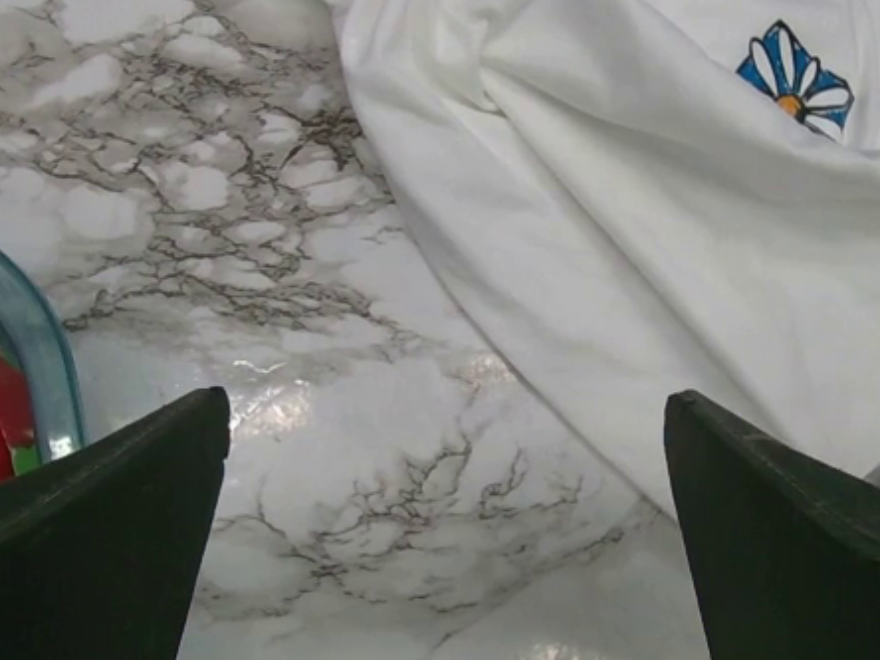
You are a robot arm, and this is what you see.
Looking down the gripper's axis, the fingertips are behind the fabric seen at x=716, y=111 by 21.4 cm.
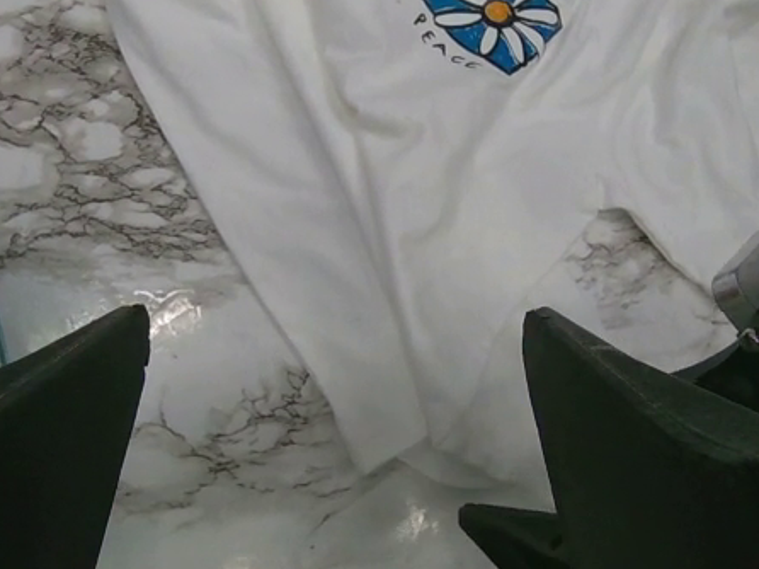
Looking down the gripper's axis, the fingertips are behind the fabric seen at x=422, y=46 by 24.8 cm.
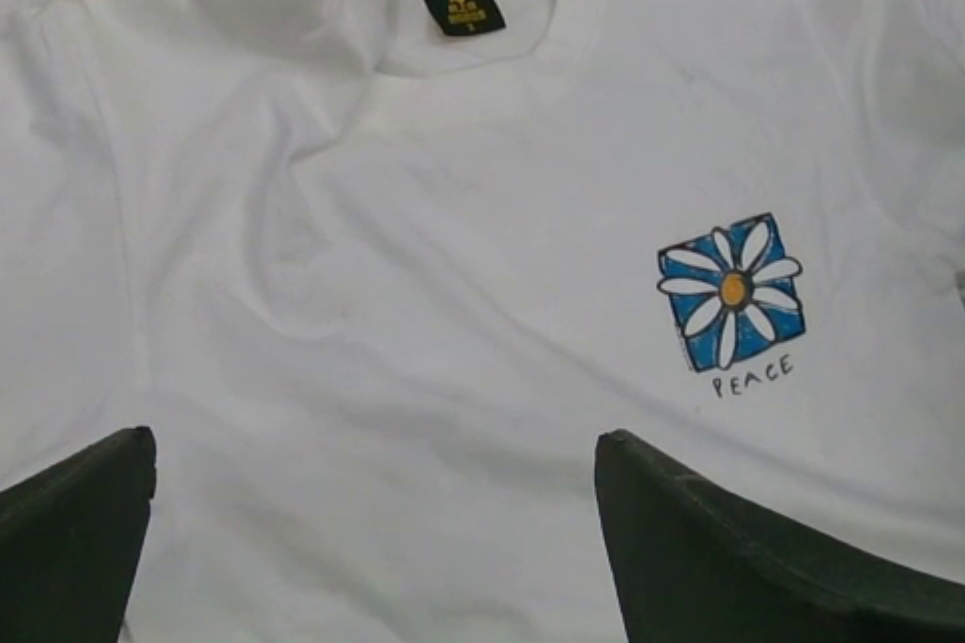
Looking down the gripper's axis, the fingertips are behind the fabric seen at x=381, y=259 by 18.7 cm.
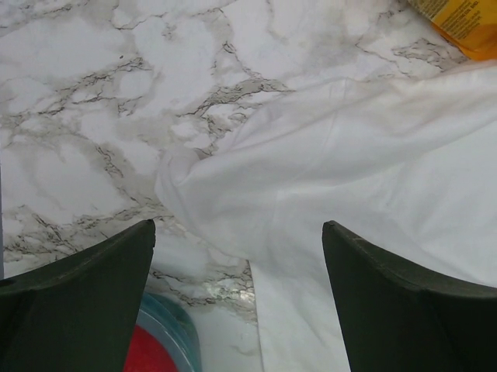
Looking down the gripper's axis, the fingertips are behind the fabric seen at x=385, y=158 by 9.4 cm.
